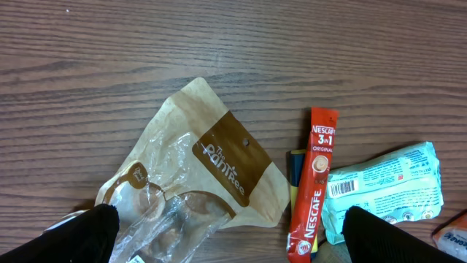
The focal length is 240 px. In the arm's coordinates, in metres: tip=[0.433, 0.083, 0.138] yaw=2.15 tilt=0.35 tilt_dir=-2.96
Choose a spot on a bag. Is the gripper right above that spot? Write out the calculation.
Bag: at (198, 182)
Spot straight below the gripper: (214, 157)
Gap right in the picture ≈ -0.013 m
Gap up in the picture ≈ -0.021 m
Picture right, in the arm's axes = (cos(yaw), sin(yaw)) = (cos(2.15), sin(2.15)) = (-0.547, 0.837)
Picture up, in the arm's axes = (-sin(yaw), cos(yaw)) = (-0.837, -0.547)
Move = gap right × picture right + gap up × picture up = -0.013 × (-0.547, 0.837) + (-0.021) × (-0.837, -0.547) = (0.025, 0.001) m
Target = tip + move = (0.433, 0.083) + (0.025, 0.001) = (0.458, 0.084) m
Distance to move = √(0.025² + 0.001²) = 0.025 m
Lined up (within 0.02 m)? 0.025 ≥ 0.02, so no
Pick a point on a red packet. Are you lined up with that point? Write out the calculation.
Red packet: at (317, 165)
Spot straight below the gripper: (214, 157)
Gap right in the picture ≈ 0.098 m
Gap up in the picture ≈ -0.011 m
Picture right, in the arm's axes = (cos(yaw), sin(yaw)) = (cos(2.15), sin(2.15)) = (-0.547, 0.837)
Picture up, in the arm's axes = (-sin(yaw), cos(yaw)) = (-0.837, -0.547)
Move = gap right × picture right + gap up × picture up = 0.098 × (-0.547, 0.837) + (-0.011) × (-0.837, -0.547) = (-0.044, 0.088) m
Target = tip + move = (0.433, 0.083) + (-0.044, 0.088) = (0.389, 0.171) m
Distance to move = √((-0.044)² + 0.088²) = 0.098 m
Lined up (within 0.02 m)? 0.098 ≥ 0.02, so no
